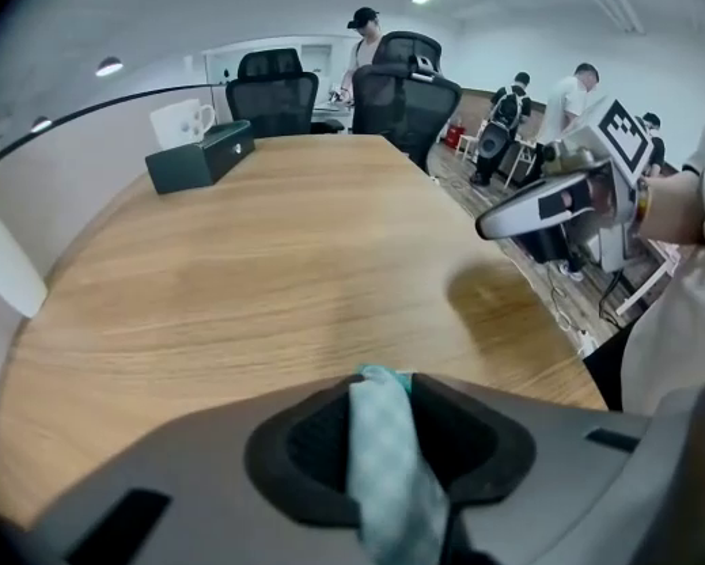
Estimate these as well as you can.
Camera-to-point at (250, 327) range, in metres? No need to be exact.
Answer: 0.15 m
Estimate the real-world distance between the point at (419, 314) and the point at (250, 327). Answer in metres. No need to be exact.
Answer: 0.13 m
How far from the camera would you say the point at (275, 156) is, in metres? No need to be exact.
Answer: 0.43 m
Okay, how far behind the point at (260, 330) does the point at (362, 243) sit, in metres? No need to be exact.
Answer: 0.07 m
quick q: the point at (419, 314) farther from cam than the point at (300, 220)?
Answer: No
